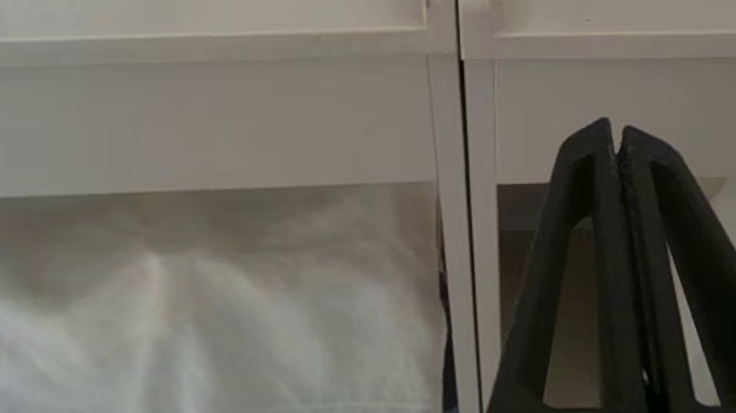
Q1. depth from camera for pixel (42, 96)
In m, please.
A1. 0.454 m.

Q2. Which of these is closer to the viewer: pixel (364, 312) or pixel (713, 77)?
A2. Pixel (713, 77).

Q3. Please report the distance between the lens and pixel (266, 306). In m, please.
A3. 0.713 m.

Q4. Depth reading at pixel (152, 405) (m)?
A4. 0.744 m.

